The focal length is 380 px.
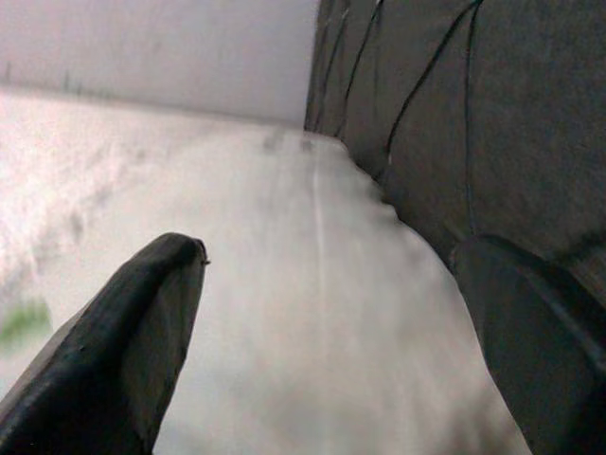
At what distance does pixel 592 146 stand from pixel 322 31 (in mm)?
1017

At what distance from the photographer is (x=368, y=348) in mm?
176

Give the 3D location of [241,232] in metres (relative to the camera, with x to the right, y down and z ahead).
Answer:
(-0.040, 0.006, 0.258)

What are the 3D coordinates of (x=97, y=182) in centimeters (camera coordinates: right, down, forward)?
(-39.4, -8.0, 74.3)

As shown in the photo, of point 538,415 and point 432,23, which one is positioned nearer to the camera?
point 538,415

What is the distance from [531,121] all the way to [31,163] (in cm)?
89.6

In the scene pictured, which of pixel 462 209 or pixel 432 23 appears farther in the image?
pixel 432 23

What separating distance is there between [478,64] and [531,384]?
257mm

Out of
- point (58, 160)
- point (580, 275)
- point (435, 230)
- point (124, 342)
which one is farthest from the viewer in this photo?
point (58, 160)

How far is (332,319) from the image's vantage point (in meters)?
0.188

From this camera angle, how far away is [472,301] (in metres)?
0.096

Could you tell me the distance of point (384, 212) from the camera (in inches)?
13.07

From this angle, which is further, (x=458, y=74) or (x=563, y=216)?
(x=458, y=74)

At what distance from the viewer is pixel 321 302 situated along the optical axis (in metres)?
0.198

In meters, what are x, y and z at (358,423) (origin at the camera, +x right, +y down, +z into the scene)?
(0.023, 0.080, 0.156)

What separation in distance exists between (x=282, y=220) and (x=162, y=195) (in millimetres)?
111

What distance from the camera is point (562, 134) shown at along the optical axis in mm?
193

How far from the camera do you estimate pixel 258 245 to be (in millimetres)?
244

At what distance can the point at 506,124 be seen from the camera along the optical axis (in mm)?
237

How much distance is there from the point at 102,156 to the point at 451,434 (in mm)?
926

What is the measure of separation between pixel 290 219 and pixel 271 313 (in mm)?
95

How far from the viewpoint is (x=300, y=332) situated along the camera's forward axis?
0.602ft

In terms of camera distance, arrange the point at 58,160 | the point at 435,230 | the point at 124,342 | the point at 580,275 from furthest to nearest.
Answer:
the point at 58,160 → the point at 435,230 → the point at 580,275 → the point at 124,342
